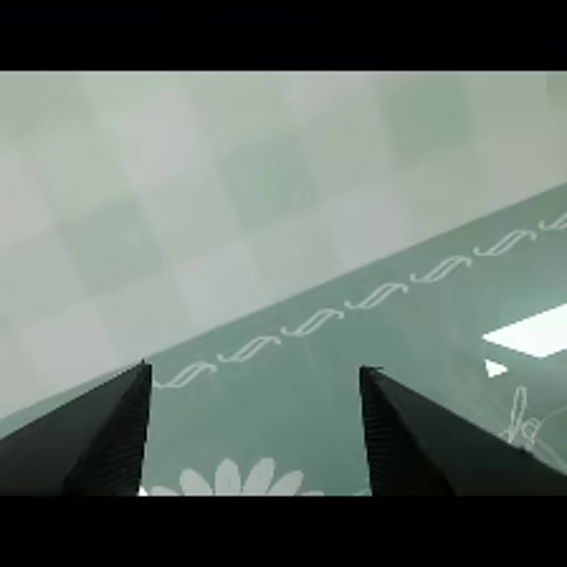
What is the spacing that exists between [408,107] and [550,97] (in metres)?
0.070

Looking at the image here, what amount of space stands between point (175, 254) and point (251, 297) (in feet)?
0.138

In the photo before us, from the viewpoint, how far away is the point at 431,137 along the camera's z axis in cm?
28.4

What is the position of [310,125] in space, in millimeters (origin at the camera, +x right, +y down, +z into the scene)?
(21, -76, 275)

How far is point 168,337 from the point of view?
295 mm

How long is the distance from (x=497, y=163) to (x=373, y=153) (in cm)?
6.3

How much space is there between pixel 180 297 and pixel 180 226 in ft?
0.112

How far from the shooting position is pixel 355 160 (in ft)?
0.927

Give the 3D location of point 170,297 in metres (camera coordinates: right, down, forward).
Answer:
(-0.044, 0.002, 0.289)

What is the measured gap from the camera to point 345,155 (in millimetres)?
281

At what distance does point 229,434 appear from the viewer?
0.318 metres

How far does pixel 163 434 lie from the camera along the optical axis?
0.312m

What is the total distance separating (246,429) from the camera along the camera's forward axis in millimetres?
319

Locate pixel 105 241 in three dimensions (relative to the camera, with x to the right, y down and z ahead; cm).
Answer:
(-7.2, -2.3, 27.7)

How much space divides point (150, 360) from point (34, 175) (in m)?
0.101

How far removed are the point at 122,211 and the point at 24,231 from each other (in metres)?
0.044

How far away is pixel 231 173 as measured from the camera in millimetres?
276

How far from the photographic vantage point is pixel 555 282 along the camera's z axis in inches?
12.53
